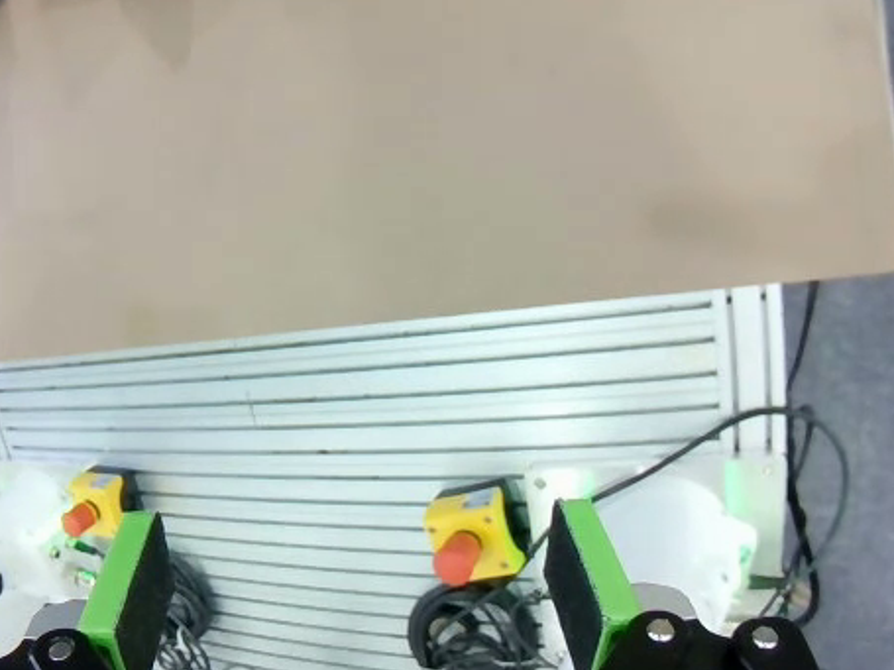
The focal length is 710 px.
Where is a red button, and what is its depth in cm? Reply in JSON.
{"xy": [458, 555], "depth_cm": 59.1}
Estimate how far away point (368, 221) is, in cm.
49.0
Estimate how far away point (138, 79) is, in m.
0.54
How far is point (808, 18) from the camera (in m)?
0.33
